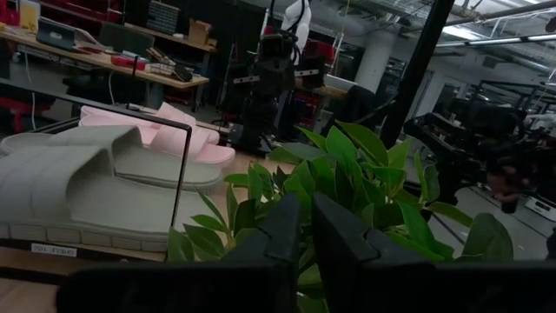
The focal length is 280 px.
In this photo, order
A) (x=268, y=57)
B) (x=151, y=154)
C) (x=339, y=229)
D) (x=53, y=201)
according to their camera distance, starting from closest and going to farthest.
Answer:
(x=339, y=229), (x=53, y=201), (x=151, y=154), (x=268, y=57)

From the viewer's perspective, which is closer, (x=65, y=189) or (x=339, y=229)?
(x=339, y=229)

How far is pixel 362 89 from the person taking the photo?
2.405 meters

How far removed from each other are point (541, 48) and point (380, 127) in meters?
5.330

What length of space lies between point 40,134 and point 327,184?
0.408 meters

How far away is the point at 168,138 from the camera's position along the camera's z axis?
0.445m

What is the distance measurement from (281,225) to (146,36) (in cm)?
300.9

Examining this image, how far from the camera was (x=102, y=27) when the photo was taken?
2555 mm

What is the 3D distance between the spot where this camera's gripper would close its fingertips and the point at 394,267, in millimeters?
55

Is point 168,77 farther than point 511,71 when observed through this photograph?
No

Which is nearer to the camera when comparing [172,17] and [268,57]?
[268,57]

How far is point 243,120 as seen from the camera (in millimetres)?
757

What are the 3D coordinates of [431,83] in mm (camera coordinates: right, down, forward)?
(2491, -1251, 4598)

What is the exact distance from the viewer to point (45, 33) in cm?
183.3

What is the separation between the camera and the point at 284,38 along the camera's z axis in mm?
585

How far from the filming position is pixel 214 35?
4.666 meters

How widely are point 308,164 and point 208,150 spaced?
14.25 inches

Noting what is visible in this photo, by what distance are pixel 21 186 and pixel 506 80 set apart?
5.912 m

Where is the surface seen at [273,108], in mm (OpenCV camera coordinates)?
(-18, -133, 740)

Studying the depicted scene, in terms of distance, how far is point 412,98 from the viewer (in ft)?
2.393

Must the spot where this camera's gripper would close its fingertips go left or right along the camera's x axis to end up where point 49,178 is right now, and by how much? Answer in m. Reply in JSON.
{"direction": "left", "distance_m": 0.207}

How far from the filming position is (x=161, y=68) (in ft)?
7.061

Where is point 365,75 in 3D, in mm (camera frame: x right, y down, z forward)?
(1414, -1388, 4648)

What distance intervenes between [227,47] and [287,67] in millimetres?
4613

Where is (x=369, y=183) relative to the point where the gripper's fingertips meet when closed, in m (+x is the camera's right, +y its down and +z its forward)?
(0.038, -0.006, 0.043)

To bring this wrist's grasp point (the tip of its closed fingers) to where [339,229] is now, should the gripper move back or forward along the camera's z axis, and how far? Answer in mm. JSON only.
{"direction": "back", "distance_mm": 36}

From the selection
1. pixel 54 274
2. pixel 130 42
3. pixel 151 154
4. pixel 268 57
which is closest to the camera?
pixel 54 274
